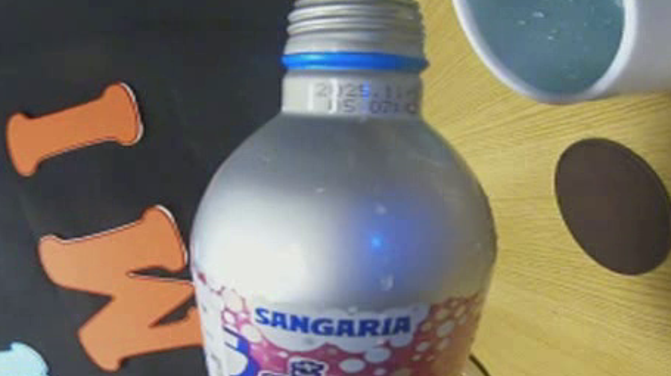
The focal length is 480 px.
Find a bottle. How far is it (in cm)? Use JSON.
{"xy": [342, 232], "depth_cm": 7.9}
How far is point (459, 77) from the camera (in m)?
0.32
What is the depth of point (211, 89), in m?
0.80
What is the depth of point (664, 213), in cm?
17.3
